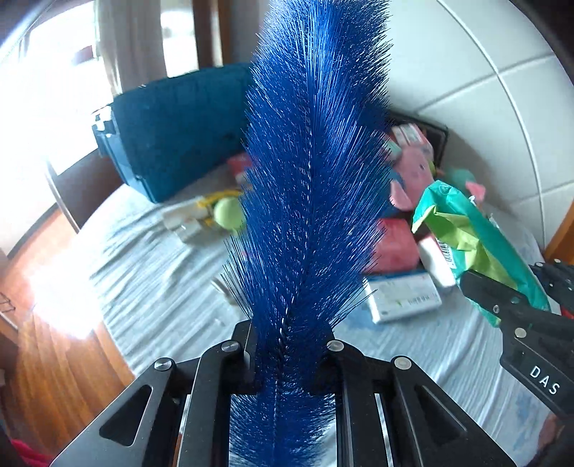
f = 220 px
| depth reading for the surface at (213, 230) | 0.435m |
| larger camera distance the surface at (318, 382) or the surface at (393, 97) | The surface at (393, 97) |
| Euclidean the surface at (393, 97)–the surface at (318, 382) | 0.809m |
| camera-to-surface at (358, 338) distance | 0.274m |
